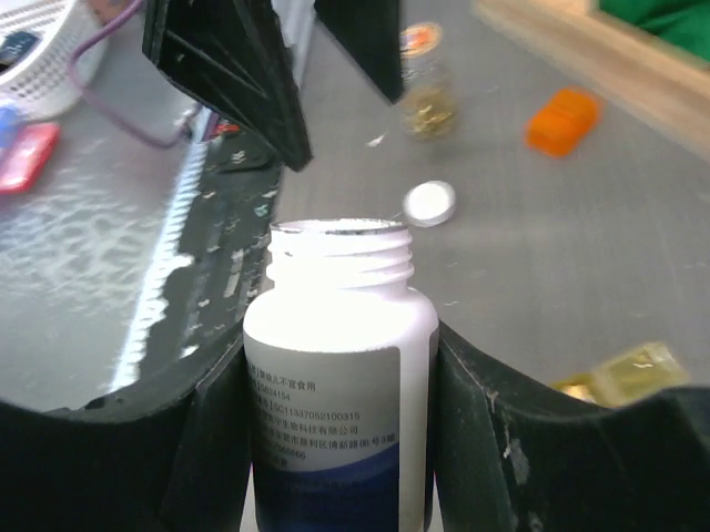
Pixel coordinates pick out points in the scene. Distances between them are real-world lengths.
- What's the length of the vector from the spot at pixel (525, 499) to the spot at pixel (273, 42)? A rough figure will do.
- 7 in.
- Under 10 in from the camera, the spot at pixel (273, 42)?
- Yep.
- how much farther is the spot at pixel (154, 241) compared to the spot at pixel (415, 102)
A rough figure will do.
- 3 in.
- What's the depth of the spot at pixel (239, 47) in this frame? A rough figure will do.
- 7 in.
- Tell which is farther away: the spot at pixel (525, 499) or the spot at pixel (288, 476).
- The spot at pixel (288, 476).
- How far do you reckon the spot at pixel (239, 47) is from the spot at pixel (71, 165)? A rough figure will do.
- 20 in.
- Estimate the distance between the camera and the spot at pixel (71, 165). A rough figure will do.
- 23 in.
